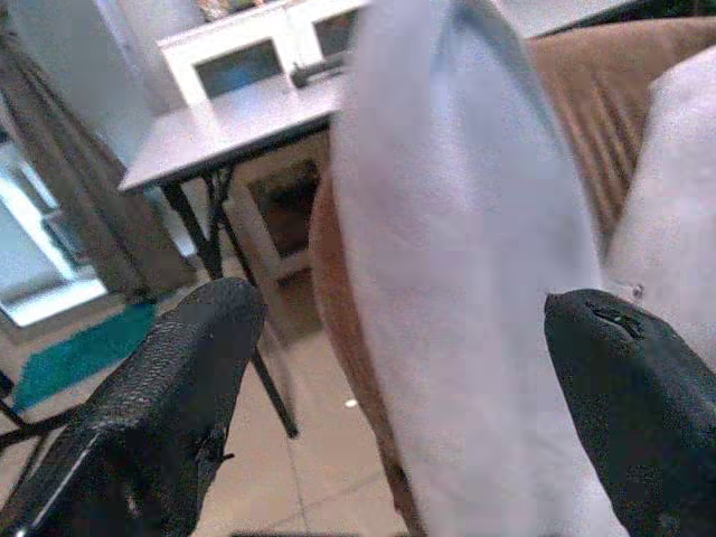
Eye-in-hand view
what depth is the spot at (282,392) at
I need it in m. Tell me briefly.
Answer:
From the viewpoint of this photo, the spot at (282,392) is 1.157 m away.
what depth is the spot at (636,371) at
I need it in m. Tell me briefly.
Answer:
From the viewpoint of this photo, the spot at (636,371) is 0.069 m away.
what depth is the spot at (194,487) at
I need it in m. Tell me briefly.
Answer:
From the viewpoint of this photo, the spot at (194,487) is 0.069 m away.
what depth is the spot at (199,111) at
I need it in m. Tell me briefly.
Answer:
From the viewpoint of this photo, the spot at (199,111) is 1.043 m away.
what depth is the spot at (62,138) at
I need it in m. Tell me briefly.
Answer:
From the viewpoint of this photo, the spot at (62,138) is 1.287 m away.
